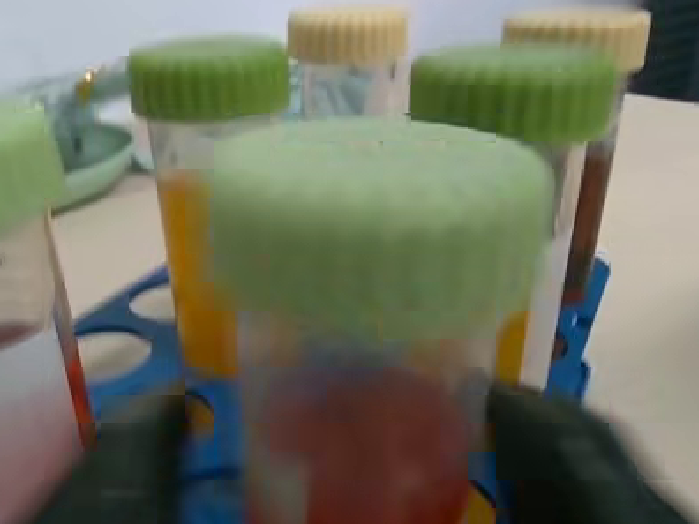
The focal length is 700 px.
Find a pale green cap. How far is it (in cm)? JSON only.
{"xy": [369, 228], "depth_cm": 6.9}
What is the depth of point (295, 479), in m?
0.09
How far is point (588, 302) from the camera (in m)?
0.20
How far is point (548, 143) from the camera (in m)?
0.11
